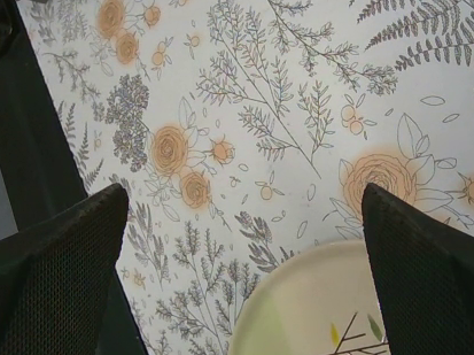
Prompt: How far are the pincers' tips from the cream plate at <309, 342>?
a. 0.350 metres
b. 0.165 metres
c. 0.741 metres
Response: b

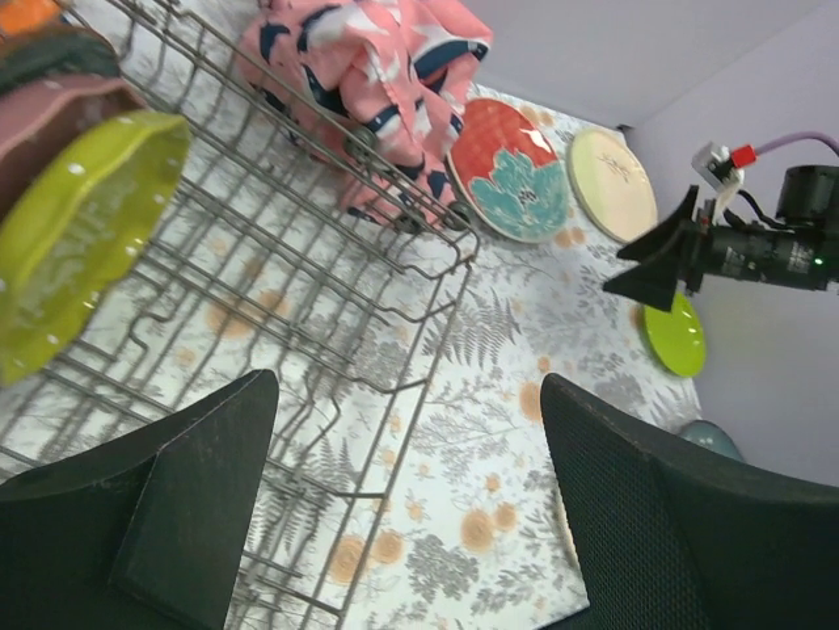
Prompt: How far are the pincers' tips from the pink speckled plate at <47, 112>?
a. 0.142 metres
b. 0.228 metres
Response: b

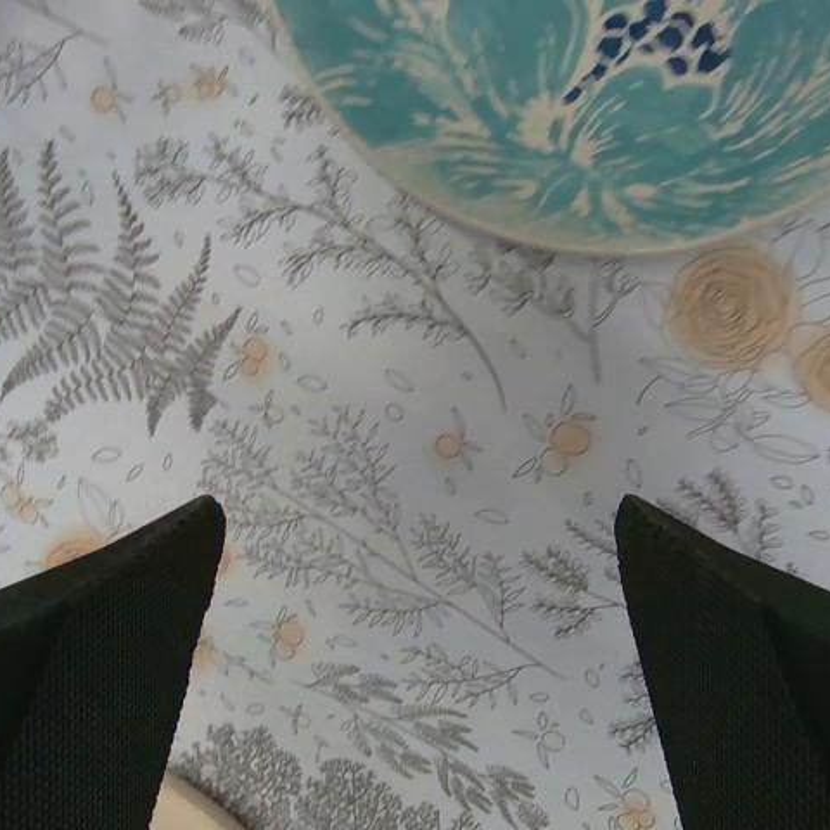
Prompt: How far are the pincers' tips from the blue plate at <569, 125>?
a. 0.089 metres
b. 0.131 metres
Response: b

